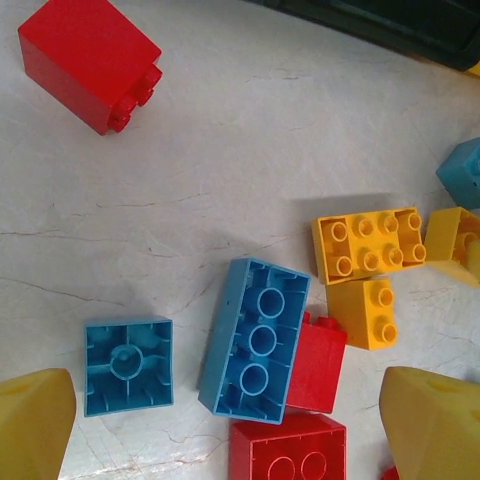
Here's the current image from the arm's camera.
[INFO] the red lego at <303, 449> left/right of gripper: Right.
[INFO] the small blue brick at <474, 174> left-right relation to gripper: Right.
[INFO] forward gripper travel left to the small blue brick at <474, 174>: 6.0 inches.
